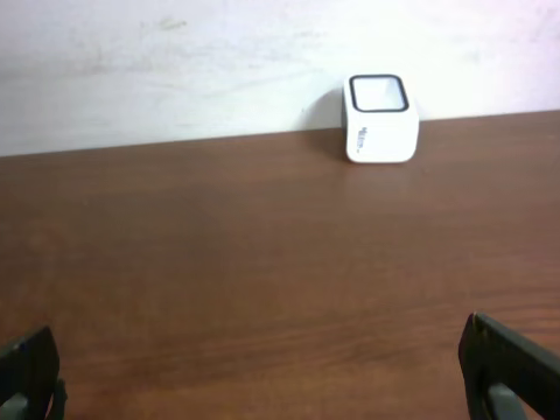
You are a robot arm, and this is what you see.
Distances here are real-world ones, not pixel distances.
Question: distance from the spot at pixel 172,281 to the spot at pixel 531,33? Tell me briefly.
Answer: Approximately 25.3 inches.

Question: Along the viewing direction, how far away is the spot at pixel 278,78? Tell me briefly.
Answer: About 22.8 inches from the camera.

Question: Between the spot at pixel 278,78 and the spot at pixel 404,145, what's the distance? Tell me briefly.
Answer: It's about 8.4 inches.

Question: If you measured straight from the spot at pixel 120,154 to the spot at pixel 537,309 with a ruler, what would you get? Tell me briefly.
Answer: Roughly 21.1 inches in a straight line.

